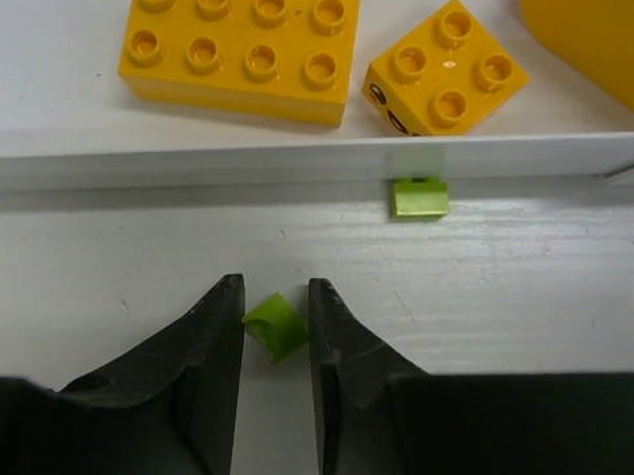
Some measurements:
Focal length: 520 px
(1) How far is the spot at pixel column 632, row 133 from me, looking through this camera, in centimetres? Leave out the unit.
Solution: 12.1
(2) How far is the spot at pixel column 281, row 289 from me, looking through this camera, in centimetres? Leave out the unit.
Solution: 15.4
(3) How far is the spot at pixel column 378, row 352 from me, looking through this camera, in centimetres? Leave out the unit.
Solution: 9.1
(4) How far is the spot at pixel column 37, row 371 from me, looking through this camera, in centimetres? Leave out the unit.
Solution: 14.9
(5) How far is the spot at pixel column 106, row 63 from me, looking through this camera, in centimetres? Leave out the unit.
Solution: 15.8
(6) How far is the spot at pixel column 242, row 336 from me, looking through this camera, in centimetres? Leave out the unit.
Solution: 14.4
